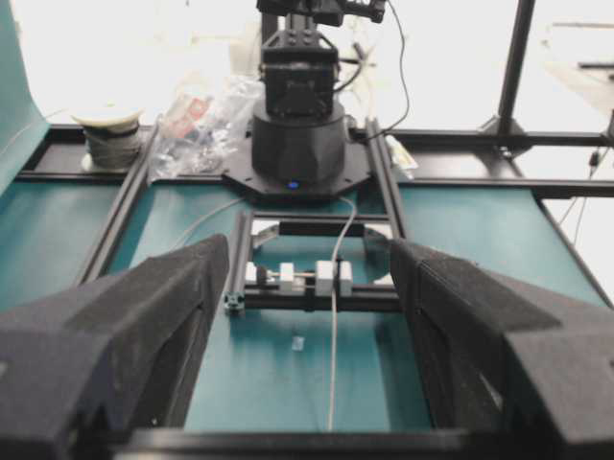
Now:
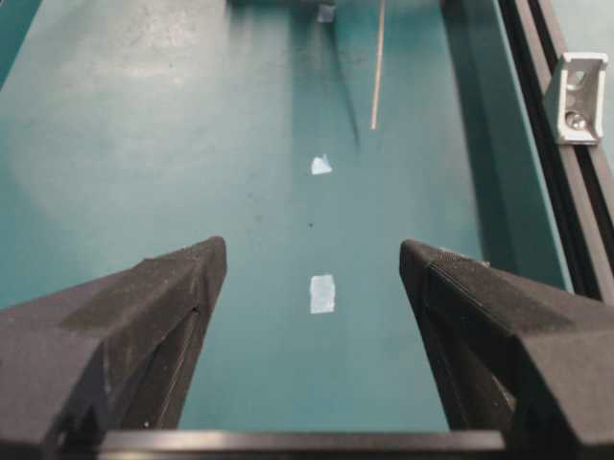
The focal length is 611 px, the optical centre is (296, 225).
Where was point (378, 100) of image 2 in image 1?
[333, 408]
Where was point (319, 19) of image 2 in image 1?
[293, 348]
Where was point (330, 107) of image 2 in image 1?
[301, 415]
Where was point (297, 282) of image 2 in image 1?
out of view
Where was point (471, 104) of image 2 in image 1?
[396, 411]
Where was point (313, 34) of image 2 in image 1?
[289, 359]
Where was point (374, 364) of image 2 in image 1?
out of view
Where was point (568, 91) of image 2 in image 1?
hidden
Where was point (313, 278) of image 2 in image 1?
out of view
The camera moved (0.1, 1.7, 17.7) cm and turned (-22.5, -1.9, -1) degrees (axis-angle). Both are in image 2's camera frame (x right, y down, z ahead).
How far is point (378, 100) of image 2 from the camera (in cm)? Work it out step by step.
Same point in image 1: (333, 408)
Lens distortion: small
Corrected for the turn = (333, 408) rotated by (22.5, 1.9, 1) degrees = (351, 164)
Parallax in y = 164 − 100 = 64 px
Pixels from centre = 164 − 225 = -61 px
Depth = (focal length × move down − pixels from centre × move ahead) / parallax = (611 × 1.7 − (-61) × 17.7) / 64 = (1038.7 − (-1079.7)) / 64 = 2118.4 / 64 = 33.1 cm
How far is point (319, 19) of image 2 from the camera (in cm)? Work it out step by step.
Same point in image 1: (293, 348)
Lens distortion: small
Corrected for the turn = (293, 348) rotated by (22.5, 1.9, 1) degrees = (313, 105)
Parallax in y = 105 − 19 = 86 px
Pixels from centre = 105 − 225 = -120 px
Depth = (focal length × move down − pixels from centre × move ahead) / parallax = (611 × 1.7 − (-120) × 17.7) / 86 = (1038.7 − (-2124)) / 86 = 3162.7 / 86 = 36.8 cm
